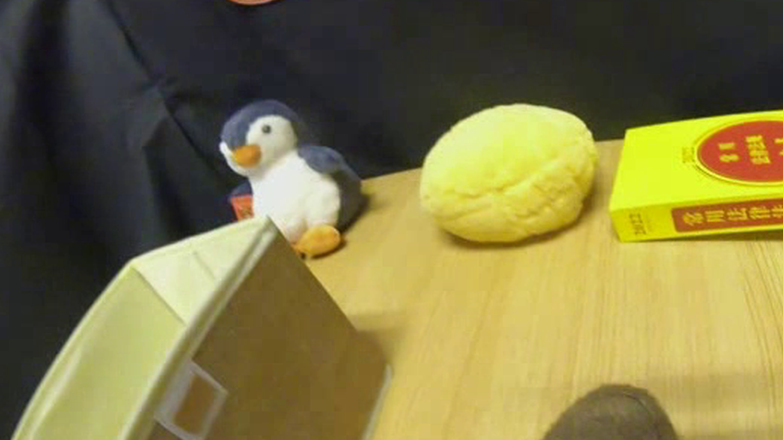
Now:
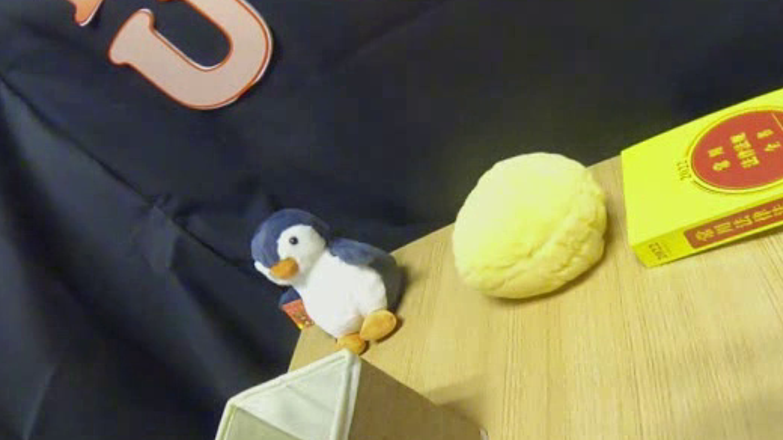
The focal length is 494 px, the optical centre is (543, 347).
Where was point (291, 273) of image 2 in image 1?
[251, 161]
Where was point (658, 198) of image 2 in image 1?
[653, 174]
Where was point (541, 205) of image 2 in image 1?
[529, 142]
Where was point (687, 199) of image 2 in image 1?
[684, 180]
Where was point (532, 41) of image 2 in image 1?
[582, 6]
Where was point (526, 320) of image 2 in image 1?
[474, 265]
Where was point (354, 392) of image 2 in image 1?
[253, 260]
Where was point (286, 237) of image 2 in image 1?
[261, 124]
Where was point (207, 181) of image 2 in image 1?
[210, 73]
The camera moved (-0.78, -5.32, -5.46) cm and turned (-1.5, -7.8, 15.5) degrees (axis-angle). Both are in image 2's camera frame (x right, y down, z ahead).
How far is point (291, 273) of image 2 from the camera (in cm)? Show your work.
In image 1: (251, 161)
Lens distortion: too large to triangulate
Estimated depth ≈ 53.7 cm
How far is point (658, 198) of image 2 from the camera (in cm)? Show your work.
In image 1: (653, 174)
Lens distortion: too large to triangulate
Estimated depth ≈ 45.0 cm
